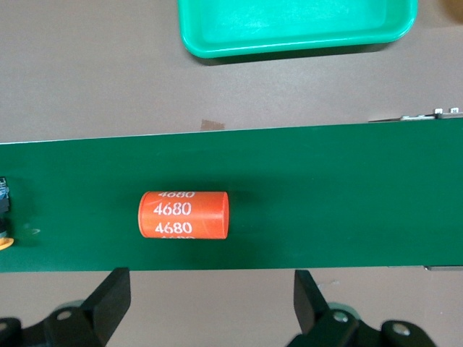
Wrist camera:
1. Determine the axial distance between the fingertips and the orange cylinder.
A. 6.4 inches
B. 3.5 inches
B
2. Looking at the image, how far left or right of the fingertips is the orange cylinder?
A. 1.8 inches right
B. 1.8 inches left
B
